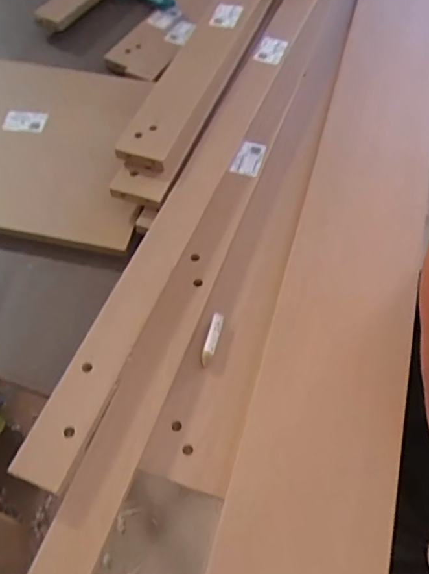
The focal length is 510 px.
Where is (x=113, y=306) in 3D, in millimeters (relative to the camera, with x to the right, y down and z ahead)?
(-110, 21, 544)

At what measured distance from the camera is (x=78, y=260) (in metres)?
0.636

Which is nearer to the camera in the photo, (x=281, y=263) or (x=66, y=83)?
(x=281, y=263)

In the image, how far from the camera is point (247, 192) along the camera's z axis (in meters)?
0.659

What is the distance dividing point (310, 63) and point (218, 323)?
0.480 m

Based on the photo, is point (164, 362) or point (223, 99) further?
point (223, 99)

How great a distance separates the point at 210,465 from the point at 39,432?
0.170 meters

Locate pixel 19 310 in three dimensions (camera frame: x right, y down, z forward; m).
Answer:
(-0.230, 0.028, 0.592)

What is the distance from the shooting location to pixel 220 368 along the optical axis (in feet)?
1.794

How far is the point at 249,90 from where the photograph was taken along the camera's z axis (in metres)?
0.721

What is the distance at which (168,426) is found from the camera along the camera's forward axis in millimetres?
513

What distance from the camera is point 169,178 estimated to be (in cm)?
63.5

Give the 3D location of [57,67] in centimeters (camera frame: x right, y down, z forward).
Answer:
(-25.0, -34.9, 80.1)

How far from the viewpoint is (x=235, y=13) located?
80.5 cm

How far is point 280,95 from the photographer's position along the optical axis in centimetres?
75.2

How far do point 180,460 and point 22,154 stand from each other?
48.8 cm

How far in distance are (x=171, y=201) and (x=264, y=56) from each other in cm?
31.3

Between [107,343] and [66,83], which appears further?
[66,83]

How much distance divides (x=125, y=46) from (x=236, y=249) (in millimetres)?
428

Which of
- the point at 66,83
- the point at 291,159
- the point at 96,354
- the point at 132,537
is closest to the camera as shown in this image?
the point at 96,354

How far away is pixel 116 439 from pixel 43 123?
481 millimetres

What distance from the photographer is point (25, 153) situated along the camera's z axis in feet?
2.370

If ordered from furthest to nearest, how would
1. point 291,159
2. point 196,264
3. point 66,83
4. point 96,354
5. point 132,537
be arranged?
1. point 132,537
2. point 66,83
3. point 291,159
4. point 196,264
5. point 96,354
